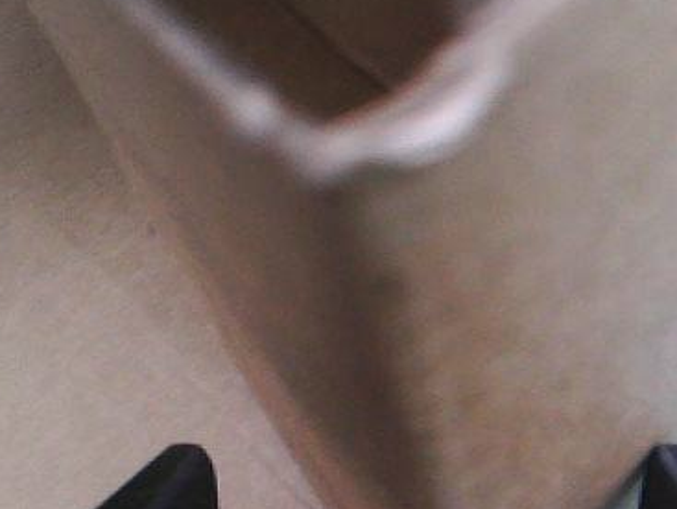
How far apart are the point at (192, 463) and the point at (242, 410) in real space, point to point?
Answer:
Close to 5.2 in.
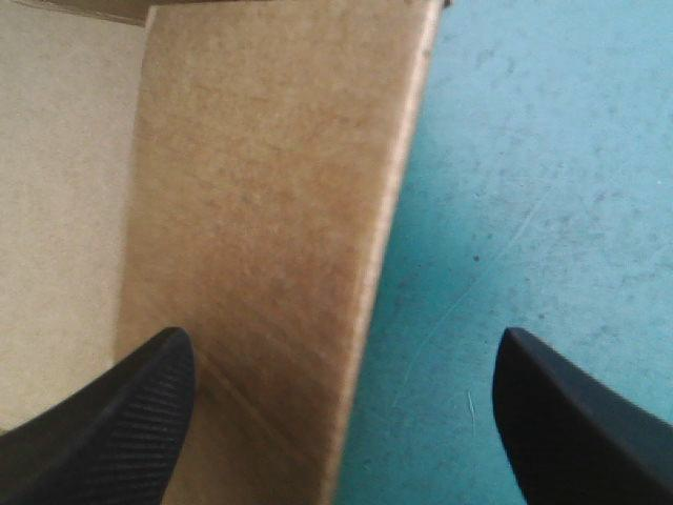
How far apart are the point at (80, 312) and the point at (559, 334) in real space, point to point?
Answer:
Close to 7.4 in.
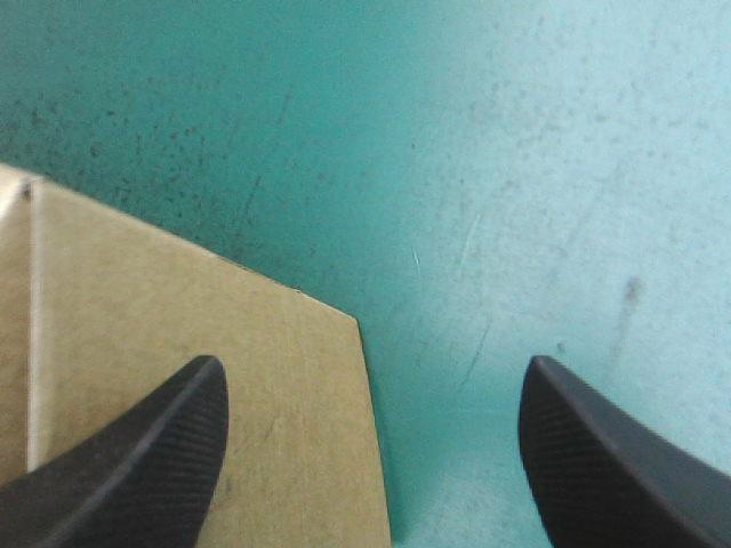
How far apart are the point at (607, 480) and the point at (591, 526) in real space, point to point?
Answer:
Close to 0.4 in.
